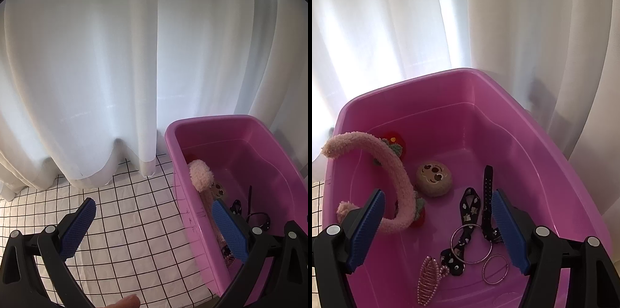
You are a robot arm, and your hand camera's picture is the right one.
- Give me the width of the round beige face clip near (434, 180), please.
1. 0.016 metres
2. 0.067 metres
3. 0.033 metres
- 2
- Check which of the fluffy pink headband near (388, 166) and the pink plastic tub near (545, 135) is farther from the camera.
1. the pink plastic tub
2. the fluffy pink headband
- 2
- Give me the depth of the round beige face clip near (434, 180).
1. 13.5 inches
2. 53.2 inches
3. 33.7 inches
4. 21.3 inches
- 1
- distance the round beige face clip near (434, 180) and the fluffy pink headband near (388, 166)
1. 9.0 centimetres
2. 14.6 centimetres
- 1
